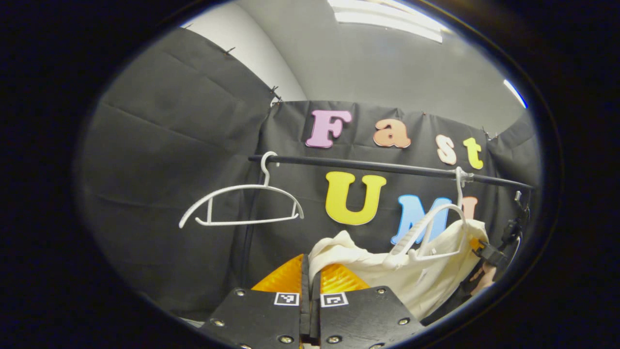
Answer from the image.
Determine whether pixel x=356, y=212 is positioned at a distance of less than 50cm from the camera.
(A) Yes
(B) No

B

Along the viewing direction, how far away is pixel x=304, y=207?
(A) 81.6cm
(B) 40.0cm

A

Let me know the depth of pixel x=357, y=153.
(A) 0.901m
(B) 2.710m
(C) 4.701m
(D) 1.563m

A

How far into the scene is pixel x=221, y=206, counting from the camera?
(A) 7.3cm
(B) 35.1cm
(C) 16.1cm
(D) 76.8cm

D

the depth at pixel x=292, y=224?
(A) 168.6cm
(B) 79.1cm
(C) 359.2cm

B

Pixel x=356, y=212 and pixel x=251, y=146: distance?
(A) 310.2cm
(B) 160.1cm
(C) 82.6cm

C

